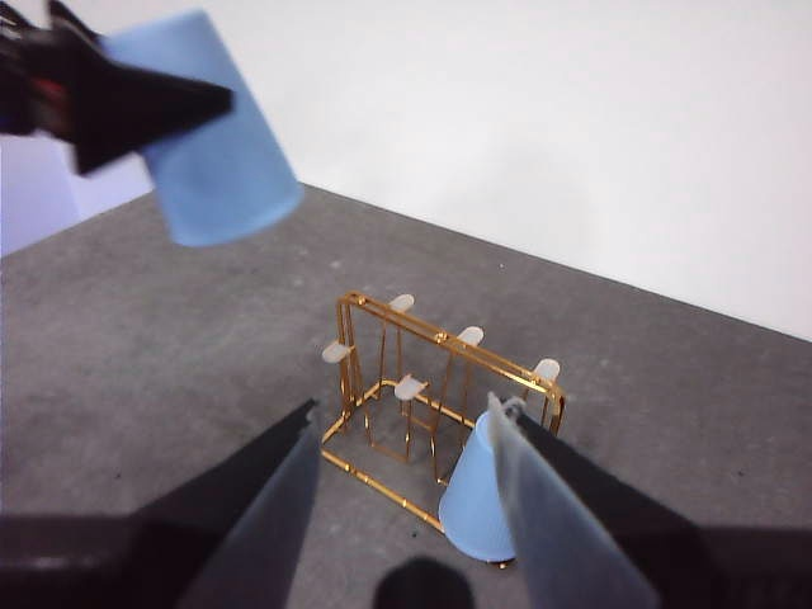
**Question:** Is the tool tip left of the rack at column 444, row 340?
**Answer:** Yes.

**Question:** How far is the rack at column 444, row 340 from where the picture was taken in centimeters?
**Answer:** 49.3

